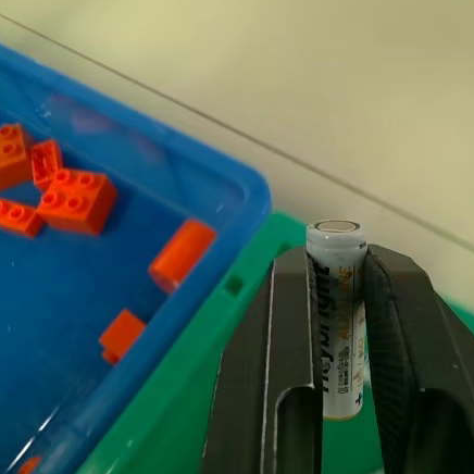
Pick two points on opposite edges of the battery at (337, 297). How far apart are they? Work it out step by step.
Real size ≈ 4.6 cm
Opposite edges: (337, 221), (337, 419)
Size in the image = 419 - 221 = 198 px
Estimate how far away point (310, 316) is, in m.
0.07
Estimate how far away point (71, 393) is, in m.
0.20
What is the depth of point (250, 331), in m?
0.07
